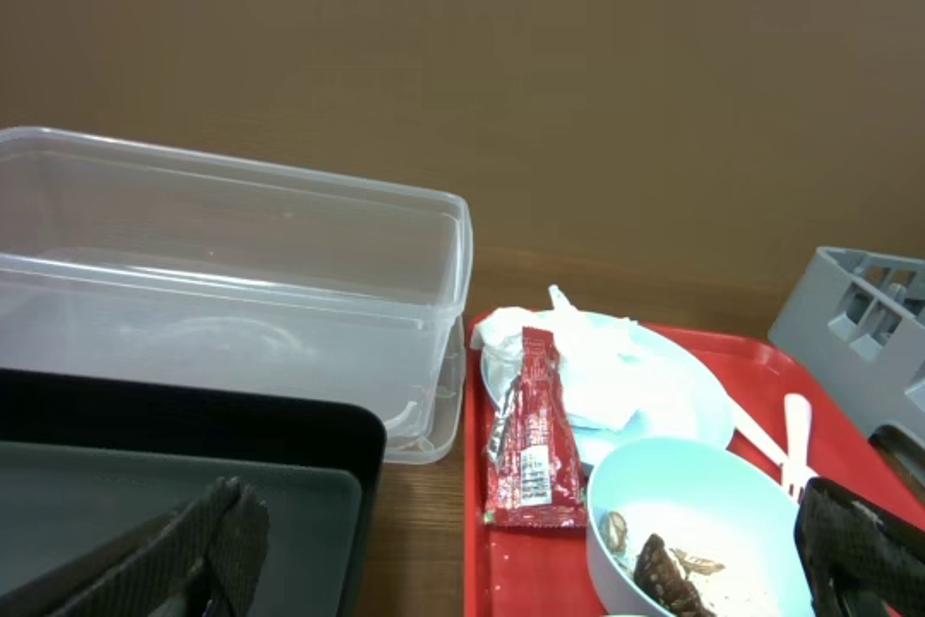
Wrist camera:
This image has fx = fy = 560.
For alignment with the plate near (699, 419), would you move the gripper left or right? right
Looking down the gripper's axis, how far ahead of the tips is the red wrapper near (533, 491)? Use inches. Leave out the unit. 6.1
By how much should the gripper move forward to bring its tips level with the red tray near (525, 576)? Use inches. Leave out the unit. 4.7
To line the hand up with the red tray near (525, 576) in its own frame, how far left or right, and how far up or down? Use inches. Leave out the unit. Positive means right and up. [-0.1, -6.6]
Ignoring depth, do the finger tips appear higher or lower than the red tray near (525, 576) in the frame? higher
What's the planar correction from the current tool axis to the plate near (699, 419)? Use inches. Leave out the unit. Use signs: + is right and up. [4.8, -7.0]
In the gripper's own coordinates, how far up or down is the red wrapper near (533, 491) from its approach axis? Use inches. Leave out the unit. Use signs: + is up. -5.8
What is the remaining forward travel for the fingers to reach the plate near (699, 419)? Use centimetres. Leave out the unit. 26.0
